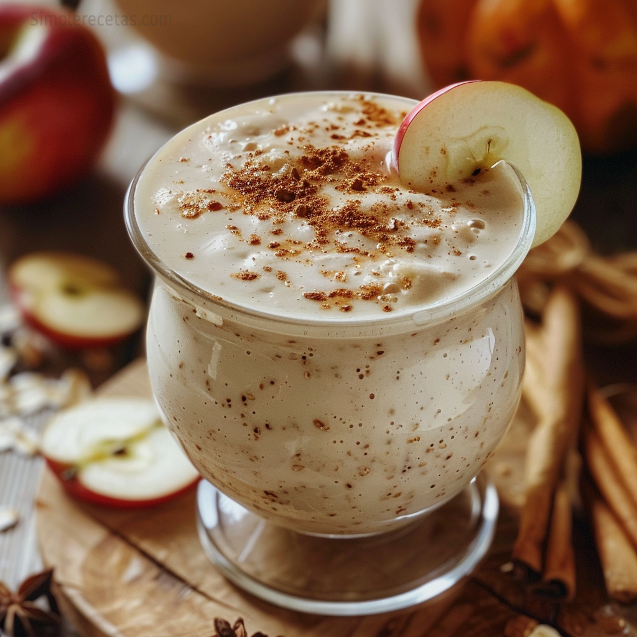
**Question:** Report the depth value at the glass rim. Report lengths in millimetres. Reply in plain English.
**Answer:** The depth is 284 mm.

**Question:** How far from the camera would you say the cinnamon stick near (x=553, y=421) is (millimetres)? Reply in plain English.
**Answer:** It's 392 mm away.

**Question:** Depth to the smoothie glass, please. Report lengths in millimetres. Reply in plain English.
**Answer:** Estimated at 302 mm.

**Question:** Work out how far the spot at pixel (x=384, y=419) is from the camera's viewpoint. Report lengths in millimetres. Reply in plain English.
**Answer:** The camera is 302 mm from the spot at pixel (x=384, y=419).

